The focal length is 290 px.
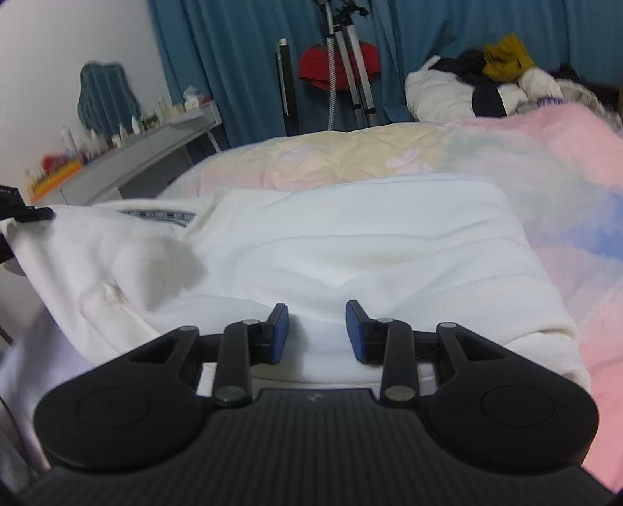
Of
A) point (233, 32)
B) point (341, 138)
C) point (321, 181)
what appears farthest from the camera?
point (233, 32)

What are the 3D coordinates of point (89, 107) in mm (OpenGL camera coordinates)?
(-1357, 808, -1174)

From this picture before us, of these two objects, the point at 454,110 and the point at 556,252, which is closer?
the point at 556,252

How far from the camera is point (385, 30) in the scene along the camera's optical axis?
1.152 m

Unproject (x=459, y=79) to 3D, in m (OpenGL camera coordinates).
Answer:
(0.591, 0.686, -0.966)

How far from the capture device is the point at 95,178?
0.995m

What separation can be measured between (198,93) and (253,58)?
1.669ft

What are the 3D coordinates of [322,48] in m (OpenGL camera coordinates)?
(0.022, 0.987, -1.231)

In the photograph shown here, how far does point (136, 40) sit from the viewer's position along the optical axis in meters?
1.376

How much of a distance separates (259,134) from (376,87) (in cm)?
84.0

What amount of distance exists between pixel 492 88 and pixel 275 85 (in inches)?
48.47

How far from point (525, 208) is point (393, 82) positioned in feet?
4.469

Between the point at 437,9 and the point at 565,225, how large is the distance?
1.423 m

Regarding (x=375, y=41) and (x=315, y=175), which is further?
(x=375, y=41)

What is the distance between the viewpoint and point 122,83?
134.3cm

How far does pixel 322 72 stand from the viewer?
1286 millimetres

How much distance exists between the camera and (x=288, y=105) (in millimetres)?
1140

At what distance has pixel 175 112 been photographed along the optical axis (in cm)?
154.8

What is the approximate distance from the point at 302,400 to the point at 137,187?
6.435ft

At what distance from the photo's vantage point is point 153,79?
5.257 ft

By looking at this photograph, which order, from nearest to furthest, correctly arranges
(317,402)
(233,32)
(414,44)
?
(317,402) < (414,44) < (233,32)

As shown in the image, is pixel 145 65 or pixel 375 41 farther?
pixel 145 65

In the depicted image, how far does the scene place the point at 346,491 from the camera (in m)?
0.034
